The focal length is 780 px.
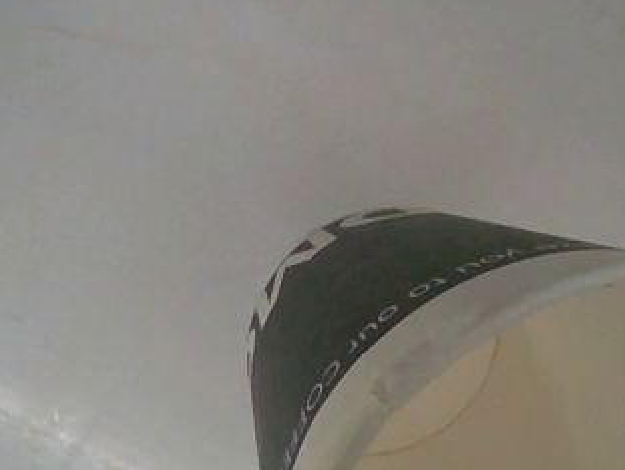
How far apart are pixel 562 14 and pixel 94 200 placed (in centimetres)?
15.5

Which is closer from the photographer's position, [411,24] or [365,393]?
[365,393]

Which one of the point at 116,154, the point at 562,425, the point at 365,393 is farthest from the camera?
the point at 116,154

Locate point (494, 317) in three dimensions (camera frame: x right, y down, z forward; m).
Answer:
(0.019, 0.009, 0.081)

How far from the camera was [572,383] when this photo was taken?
16.0 cm

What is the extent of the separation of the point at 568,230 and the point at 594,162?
23mm

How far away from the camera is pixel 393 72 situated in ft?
0.803

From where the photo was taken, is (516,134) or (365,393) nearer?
(365,393)

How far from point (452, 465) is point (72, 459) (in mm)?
138

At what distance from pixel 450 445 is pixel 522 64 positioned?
0.128 meters

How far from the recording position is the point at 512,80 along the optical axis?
25.0 centimetres

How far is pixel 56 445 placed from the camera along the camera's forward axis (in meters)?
0.249

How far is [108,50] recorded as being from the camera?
0.768ft

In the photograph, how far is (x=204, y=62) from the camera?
0.238 metres

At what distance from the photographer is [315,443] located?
88 mm

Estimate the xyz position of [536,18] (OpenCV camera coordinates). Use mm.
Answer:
(68, -66, 248)

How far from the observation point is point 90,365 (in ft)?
0.809

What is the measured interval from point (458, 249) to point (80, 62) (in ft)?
0.531

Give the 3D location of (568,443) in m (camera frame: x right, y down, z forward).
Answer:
(0.052, 0.042, 0.158)

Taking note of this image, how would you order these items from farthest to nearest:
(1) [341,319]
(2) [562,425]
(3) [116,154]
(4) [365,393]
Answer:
1. (3) [116,154]
2. (2) [562,425]
3. (1) [341,319]
4. (4) [365,393]

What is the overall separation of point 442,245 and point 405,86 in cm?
13.9

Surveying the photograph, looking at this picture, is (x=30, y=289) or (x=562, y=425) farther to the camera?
(x=30, y=289)

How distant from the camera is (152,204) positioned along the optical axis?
24.2 centimetres
